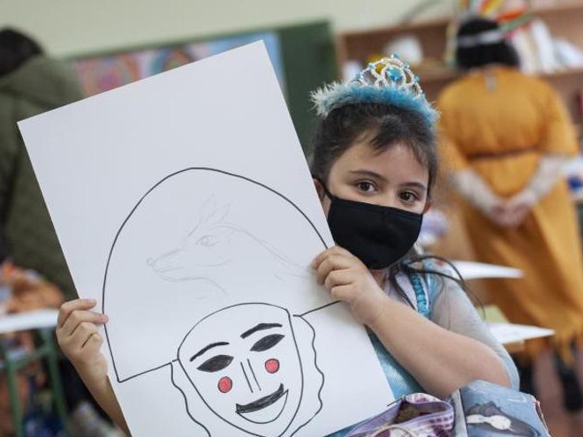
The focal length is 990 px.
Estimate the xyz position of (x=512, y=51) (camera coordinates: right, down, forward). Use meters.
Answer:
(0.88, -0.66, 3.94)

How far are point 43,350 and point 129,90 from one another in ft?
7.61

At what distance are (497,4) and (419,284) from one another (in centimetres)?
306

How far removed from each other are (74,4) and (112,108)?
239 inches

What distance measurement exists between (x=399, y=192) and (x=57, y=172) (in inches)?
17.5

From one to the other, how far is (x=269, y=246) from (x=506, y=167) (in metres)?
2.77

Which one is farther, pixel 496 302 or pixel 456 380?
pixel 496 302

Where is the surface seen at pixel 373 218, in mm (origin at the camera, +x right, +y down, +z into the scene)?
(107, 0, 1294)

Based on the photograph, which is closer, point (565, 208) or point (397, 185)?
point (397, 185)

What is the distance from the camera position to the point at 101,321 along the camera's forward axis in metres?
1.20

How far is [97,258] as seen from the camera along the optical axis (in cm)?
121

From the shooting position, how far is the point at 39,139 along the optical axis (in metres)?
1.20

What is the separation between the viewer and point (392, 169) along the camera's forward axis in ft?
4.25

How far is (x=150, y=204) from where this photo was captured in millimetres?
1220

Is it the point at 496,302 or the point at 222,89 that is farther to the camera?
the point at 496,302

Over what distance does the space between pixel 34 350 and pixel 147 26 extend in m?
4.05

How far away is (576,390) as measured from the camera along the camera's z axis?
3904 mm

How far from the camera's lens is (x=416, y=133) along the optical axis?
1.33 metres

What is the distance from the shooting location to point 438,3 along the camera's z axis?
6927 mm

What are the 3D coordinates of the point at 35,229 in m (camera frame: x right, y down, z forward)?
(-0.96, 0.04, 3.69)

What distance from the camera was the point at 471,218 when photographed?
4009 mm
